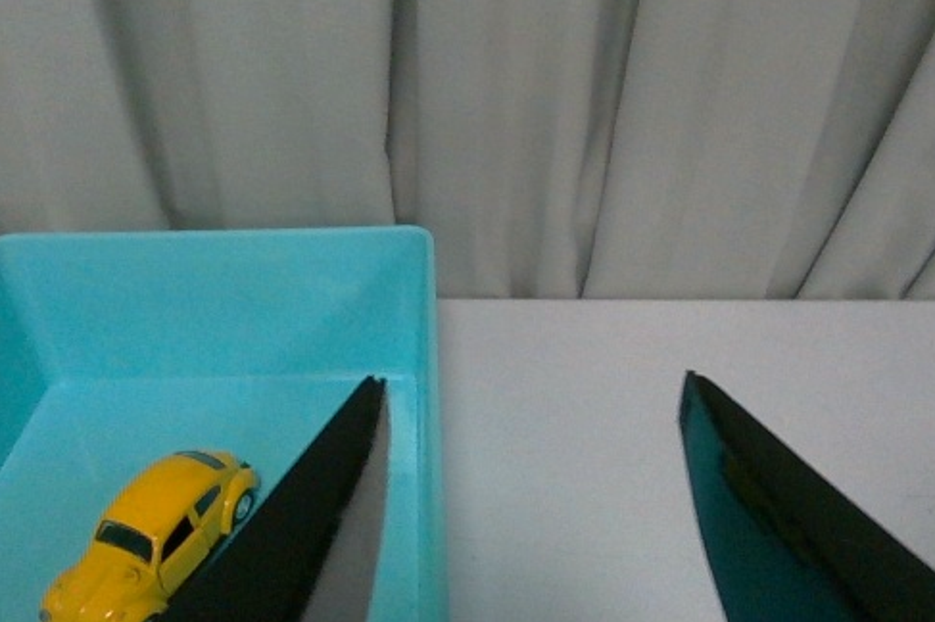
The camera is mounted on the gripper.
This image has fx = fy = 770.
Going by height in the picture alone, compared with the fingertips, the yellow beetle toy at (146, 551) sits lower.
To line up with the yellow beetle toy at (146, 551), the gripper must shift left.
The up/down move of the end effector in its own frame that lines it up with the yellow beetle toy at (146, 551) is 21.1 cm down.
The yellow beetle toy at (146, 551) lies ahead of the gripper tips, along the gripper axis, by 13.0 cm.
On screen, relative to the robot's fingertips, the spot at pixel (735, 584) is lower.
